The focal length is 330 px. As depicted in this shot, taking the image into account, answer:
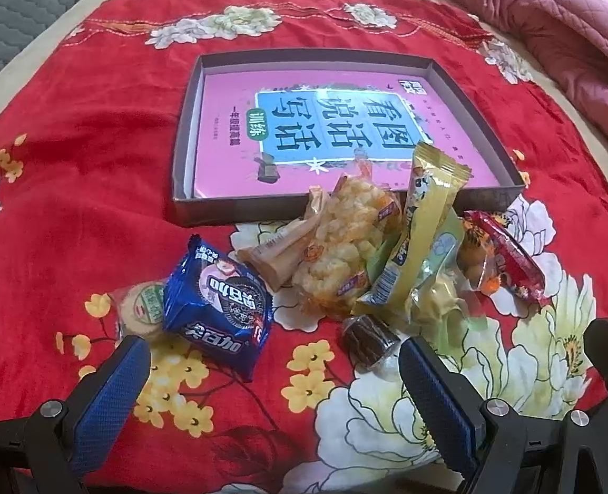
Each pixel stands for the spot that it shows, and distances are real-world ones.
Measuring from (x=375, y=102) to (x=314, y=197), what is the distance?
19.5cm

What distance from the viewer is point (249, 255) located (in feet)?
0.71

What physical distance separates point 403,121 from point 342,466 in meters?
0.32

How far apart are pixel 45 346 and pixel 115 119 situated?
222mm

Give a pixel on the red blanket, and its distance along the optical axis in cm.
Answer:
[74, 183], 24.4 cm

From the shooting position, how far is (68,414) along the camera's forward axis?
0.06 meters

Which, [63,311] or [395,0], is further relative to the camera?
[395,0]

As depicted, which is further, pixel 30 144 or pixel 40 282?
pixel 30 144

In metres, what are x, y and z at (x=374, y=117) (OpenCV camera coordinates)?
(0.076, -0.135, 0.318)

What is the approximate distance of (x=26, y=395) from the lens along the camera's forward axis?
0.484 ft

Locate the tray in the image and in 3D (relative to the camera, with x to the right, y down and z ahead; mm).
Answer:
(200, 218), at (-74, -21, 224)

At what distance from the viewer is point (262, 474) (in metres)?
0.15

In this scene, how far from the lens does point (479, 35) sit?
43.9 centimetres

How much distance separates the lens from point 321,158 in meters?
0.28

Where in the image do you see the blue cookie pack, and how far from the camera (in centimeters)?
[218,307], 16.5 centimeters

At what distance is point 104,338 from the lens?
17.4 cm

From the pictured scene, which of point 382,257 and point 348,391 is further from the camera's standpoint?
point 382,257

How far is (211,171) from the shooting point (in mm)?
259

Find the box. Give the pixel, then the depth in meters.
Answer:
[187, 141], 0.256 meters

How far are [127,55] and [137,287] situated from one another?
14.71 inches

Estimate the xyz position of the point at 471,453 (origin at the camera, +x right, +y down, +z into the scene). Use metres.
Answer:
(0.042, 0.050, 0.060)
